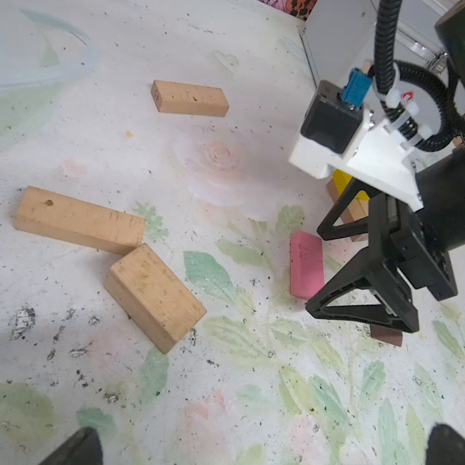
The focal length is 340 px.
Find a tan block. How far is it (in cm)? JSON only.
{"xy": [144, 285], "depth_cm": 21.0}
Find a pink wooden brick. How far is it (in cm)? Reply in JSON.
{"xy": [306, 245], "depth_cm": 31.8}
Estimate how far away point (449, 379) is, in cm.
35.7
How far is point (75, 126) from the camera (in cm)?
27.1
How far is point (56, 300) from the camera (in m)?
0.209
